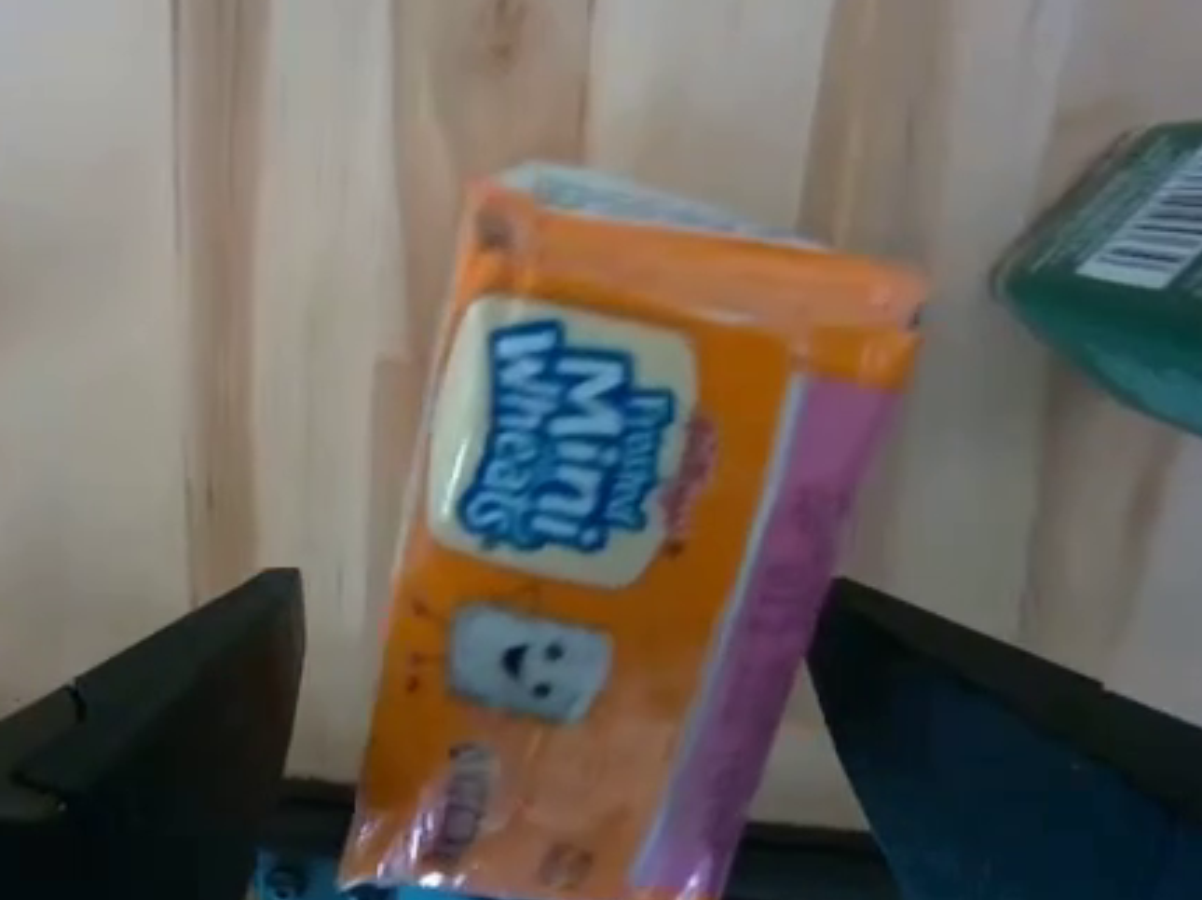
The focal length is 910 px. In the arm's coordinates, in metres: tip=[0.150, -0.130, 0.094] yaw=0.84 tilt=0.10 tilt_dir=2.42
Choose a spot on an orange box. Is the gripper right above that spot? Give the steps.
Orange box: at (675, 361)
Where the gripper would land: (557, 613)
Gap right in the picture ~ 0.007 m
Gap up in the picture ~ 0.034 m
Picture right, in the arm's axes = (cos(yaw), sin(yaw)) = (cos(0.84), sin(0.84)) = (0.667, 0.745)
Picture up, in the arm's axes = (-sin(yaw), cos(yaw)) = (-0.745, 0.667)
Move = gap right * picture right + gap up * picture up = 0.007 * (0.667, 0.745) + 0.034 * (-0.745, 0.667) = (-0.021, 0.028) m
New position = tip + move = (0.150, -0.130) + (-0.021, 0.028) = (0.129, -0.102) m
Length of the move = sqrt((-0.021)**2 + 0.028**2) = 0.035 m
Lined up (within 0.02 m)? 0.035 >= 0.02, so no
